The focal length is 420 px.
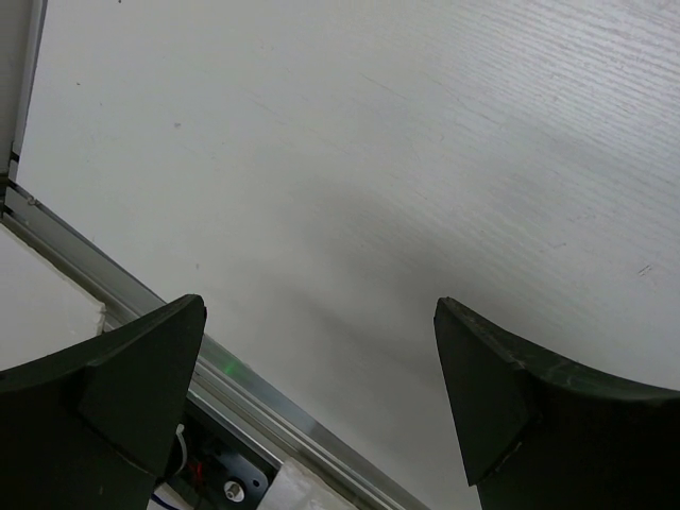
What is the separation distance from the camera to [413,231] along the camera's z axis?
247 mm

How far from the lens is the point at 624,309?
0.212 m

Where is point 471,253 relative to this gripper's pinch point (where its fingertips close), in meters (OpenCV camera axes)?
(0.084, -0.020, 0.087)

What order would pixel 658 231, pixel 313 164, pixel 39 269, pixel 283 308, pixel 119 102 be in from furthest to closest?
pixel 39 269, pixel 119 102, pixel 283 308, pixel 313 164, pixel 658 231

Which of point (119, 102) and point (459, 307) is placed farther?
point (119, 102)

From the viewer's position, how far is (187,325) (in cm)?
13.5

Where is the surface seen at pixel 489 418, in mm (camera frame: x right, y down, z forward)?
(36, 37, 96)

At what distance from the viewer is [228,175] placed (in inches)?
11.46

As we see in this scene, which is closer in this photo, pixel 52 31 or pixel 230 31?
pixel 230 31

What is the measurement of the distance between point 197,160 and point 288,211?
8.1 centimetres

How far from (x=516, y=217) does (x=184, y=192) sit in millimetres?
228

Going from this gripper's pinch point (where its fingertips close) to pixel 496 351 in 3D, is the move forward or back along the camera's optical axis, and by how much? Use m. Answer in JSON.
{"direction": "back", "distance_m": 0.057}

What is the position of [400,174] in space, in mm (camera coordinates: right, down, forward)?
(40, -49, 244)

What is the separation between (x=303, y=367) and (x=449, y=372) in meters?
0.184

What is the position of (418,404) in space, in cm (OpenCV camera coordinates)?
(5.6, 9.4, 26.9)

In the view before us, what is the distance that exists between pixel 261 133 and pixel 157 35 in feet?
0.357

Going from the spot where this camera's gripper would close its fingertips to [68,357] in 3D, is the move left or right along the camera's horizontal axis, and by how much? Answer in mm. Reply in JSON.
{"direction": "left", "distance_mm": 52}

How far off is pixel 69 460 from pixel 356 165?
210 millimetres

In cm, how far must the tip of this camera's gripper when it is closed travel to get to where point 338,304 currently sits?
12.9

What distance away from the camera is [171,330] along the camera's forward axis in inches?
4.82

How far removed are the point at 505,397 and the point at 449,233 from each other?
0.162 metres

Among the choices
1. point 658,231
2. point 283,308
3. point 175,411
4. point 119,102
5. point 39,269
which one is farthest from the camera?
point 39,269

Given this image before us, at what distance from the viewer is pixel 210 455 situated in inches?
13.61

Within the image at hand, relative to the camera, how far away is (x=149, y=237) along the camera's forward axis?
333 mm

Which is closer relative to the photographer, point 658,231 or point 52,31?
point 658,231

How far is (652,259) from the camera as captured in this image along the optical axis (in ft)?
0.666

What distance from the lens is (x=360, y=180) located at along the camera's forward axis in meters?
0.254
